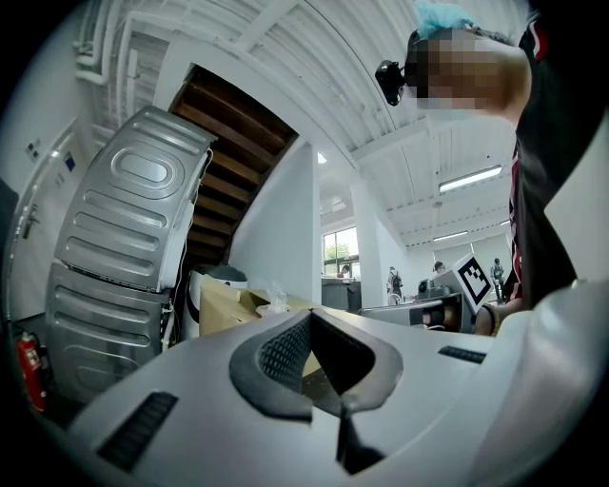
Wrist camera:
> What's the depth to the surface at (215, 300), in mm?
532 mm.
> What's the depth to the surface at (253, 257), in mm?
1569 mm.
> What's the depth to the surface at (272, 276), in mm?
1237 mm.
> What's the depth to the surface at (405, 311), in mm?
135 mm.
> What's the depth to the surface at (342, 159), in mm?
1527 mm.
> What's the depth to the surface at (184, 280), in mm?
1234 mm.
